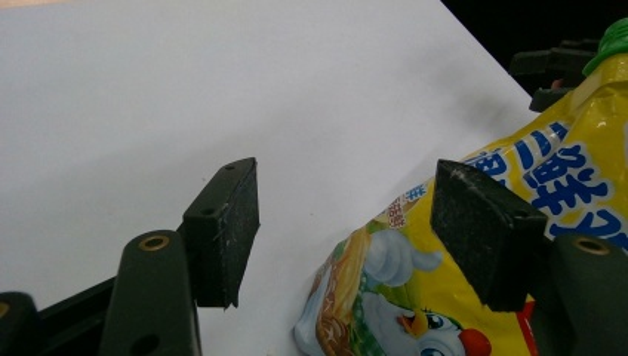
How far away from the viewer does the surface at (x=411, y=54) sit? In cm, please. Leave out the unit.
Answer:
40.9
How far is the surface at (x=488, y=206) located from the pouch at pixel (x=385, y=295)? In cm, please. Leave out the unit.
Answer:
7.9
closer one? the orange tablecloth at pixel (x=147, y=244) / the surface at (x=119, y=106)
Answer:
Not in this picture
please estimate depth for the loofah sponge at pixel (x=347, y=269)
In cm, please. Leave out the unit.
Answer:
Not in view
